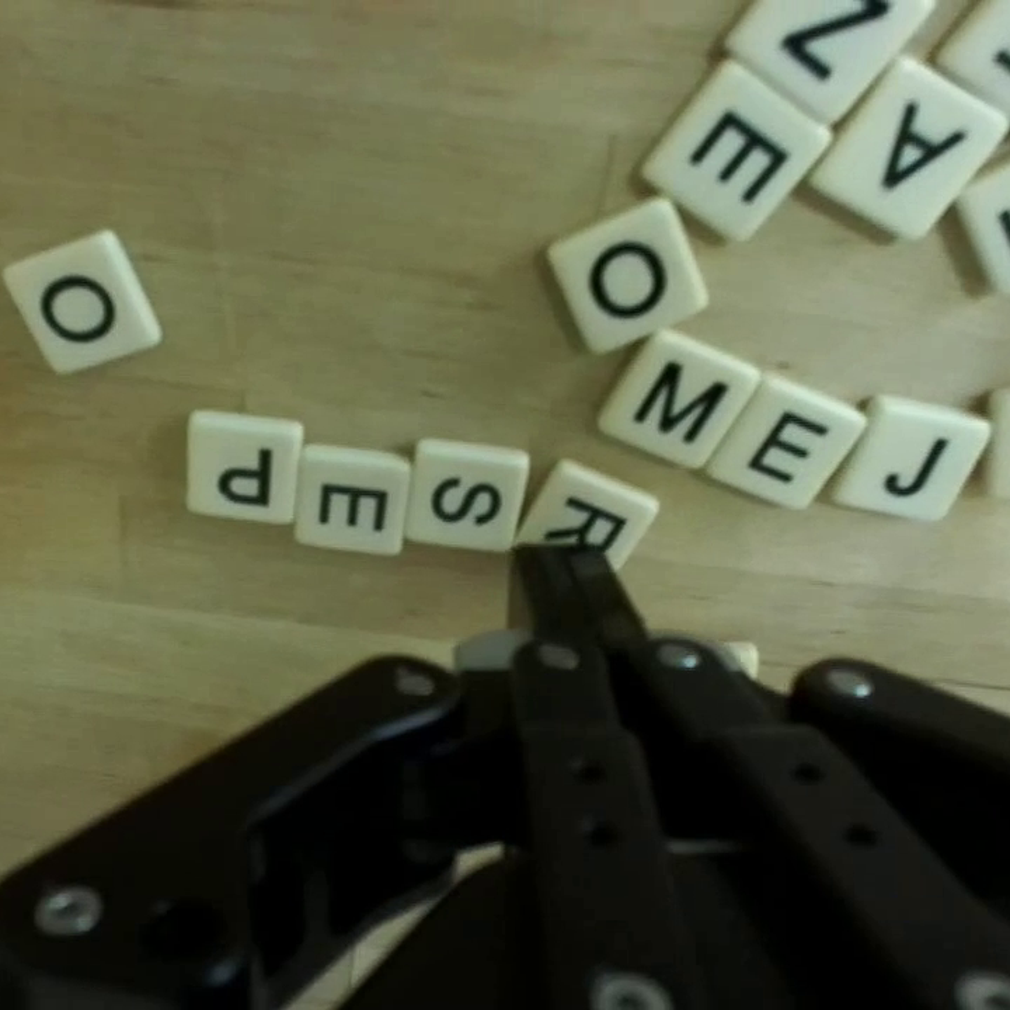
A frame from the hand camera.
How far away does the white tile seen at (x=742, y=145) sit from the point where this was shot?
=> Estimated at 14 centimeters.
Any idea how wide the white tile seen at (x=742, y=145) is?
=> It's about 2 centimeters across.
